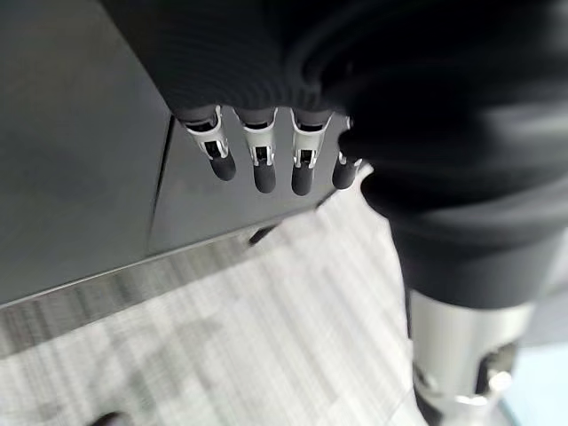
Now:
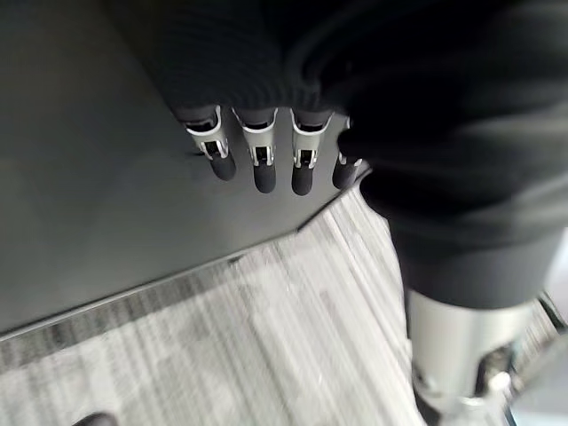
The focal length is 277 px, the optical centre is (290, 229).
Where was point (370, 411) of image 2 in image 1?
[357, 381]
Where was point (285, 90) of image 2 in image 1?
on the gripper
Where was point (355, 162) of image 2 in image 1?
on the gripper
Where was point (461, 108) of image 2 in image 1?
on the gripper
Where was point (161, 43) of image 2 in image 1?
on the gripper
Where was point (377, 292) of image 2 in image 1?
[355, 286]
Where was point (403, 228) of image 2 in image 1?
on the gripper
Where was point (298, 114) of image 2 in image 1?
on the gripper
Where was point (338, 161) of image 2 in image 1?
on the gripper
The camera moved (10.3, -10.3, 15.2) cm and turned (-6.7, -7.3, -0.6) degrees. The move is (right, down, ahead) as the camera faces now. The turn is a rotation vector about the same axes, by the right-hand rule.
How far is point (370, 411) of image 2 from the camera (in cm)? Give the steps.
In image 1: (357, 381)
Lens distortion: small
Corrected for the turn = (357, 381) rotated by (6.7, 7.3, 0.6) degrees = (389, 347)
Parallax in y = 347 − 411 = -64 px
Pixels from centre = 347 − 229 = 118 px
Depth = (focal length × move down − pixels from centre × move ahead) ÷ parallax = (277 × (-10.3) − 118 × 15.2) ÷ (-64) = (-2853.1 − 1793.6) ÷ (-64) = -4646.7 ÷ (-64) = 72.6 cm
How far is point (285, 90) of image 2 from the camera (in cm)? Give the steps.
In image 1: it moves with the camera, so can't triangulate
Depth ≈ 8.1 cm
